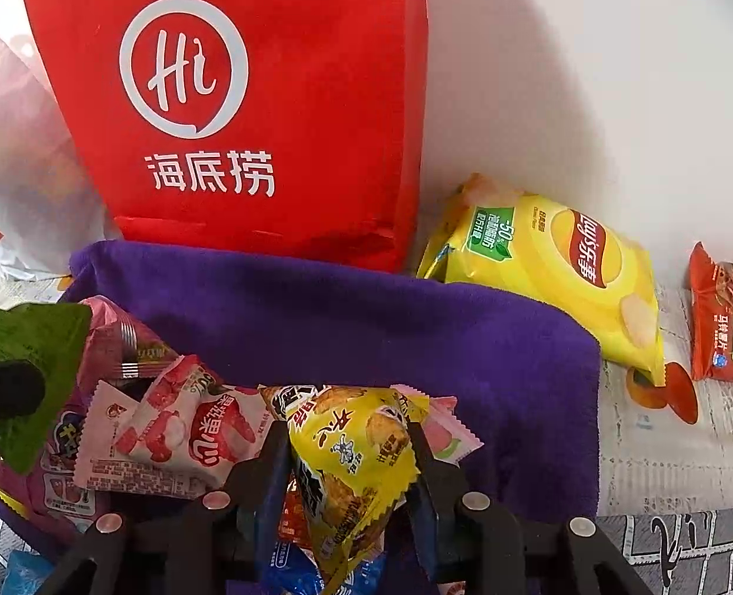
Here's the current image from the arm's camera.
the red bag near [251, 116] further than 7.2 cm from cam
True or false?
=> true
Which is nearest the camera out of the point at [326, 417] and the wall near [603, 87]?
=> point at [326, 417]
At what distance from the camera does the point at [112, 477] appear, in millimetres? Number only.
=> 116
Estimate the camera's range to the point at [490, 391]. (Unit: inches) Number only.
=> 7.0
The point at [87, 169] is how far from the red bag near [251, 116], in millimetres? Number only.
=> 153
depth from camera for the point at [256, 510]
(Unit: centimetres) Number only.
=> 6.8
